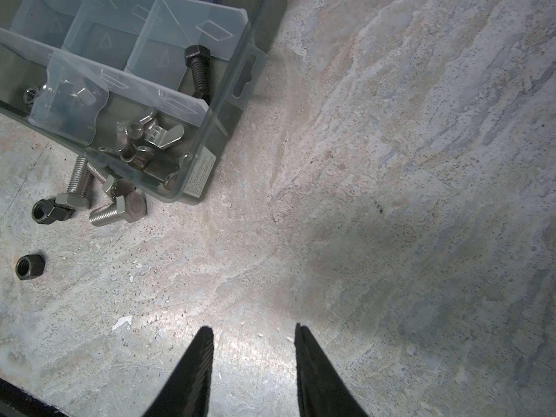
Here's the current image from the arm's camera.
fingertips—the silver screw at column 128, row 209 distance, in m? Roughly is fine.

0.15 m

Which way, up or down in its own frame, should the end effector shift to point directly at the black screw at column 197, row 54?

up

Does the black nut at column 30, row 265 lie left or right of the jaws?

left

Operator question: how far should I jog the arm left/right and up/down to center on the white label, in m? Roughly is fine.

left by 0.04 m; up by 0.02 m

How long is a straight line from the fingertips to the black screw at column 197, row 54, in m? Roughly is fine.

0.21 m

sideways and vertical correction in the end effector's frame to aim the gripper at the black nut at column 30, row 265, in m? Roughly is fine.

left by 0.21 m; down by 0.06 m

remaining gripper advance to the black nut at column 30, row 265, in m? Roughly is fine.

0.12 m

